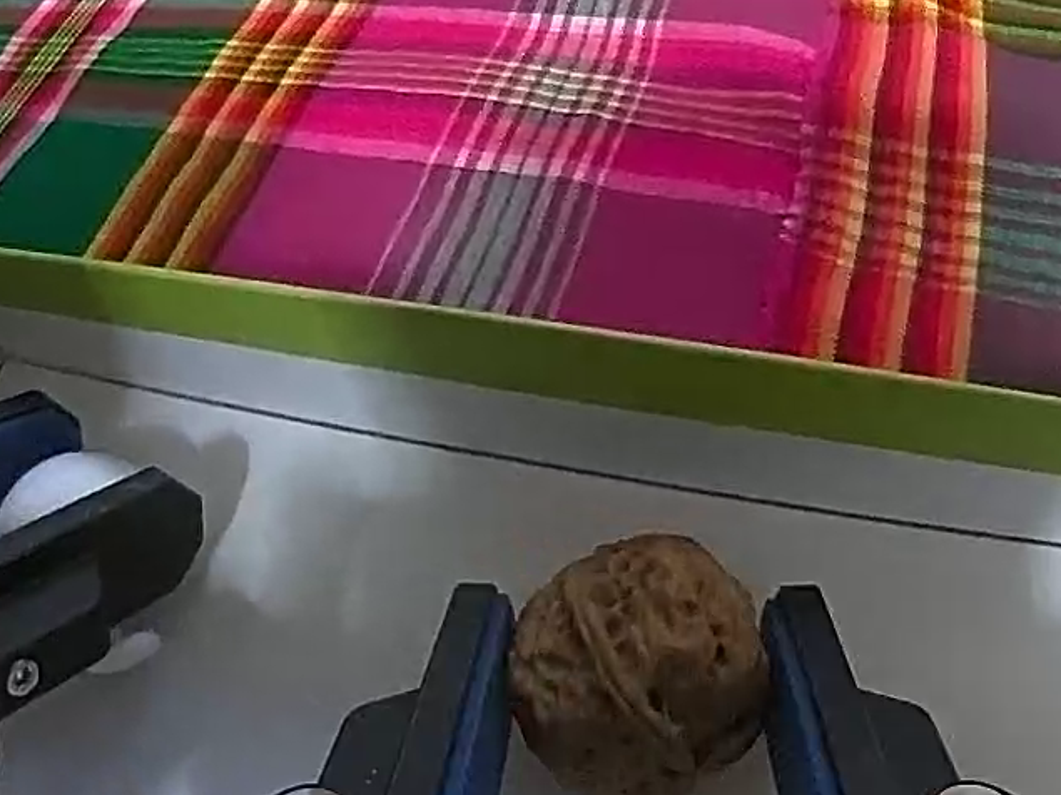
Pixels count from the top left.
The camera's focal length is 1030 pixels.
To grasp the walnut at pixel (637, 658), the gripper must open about 1 inch.
